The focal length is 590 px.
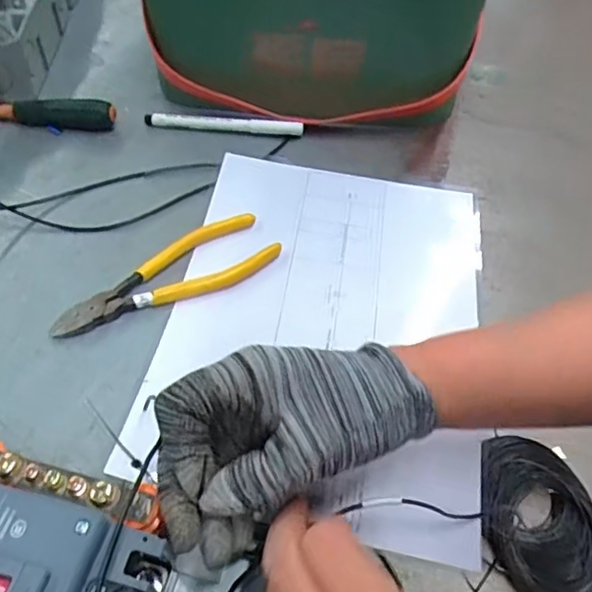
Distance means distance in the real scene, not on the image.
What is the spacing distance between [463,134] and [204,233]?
1179mm

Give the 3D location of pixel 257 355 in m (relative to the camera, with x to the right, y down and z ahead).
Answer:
(-0.018, 0.028, 0.275)

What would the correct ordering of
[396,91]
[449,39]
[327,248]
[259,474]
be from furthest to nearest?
[396,91]
[449,39]
[327,248]
[259,474]

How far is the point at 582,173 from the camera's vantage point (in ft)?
4.842

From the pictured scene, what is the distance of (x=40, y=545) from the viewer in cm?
22.6

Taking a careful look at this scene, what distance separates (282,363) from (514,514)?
2.576 ft

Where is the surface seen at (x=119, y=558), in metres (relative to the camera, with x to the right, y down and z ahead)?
(-0.070, 0.105, 0.233)

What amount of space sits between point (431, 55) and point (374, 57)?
0.162 feet

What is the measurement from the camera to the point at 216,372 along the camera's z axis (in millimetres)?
267

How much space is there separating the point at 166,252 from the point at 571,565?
81.6 centimetres

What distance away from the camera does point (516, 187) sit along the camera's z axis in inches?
56.06

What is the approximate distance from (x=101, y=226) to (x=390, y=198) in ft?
0.757

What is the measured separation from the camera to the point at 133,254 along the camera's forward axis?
0.436 meters

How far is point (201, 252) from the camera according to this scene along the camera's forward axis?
0.430m

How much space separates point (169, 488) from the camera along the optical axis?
0.880 feet

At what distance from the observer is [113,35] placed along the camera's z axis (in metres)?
0.614

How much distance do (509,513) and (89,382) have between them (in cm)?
76.9

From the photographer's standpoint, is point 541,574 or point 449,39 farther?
point 541,574

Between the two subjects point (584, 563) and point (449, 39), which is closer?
point (449, 39)

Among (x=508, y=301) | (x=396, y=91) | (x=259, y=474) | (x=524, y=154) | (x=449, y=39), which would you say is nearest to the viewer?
(x=259, y=474)

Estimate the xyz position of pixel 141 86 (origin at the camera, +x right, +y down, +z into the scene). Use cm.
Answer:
(-14.7, -19.9, 55.6)

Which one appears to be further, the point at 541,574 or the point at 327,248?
the point at 541,574

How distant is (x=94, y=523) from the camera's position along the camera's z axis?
0.765 feet
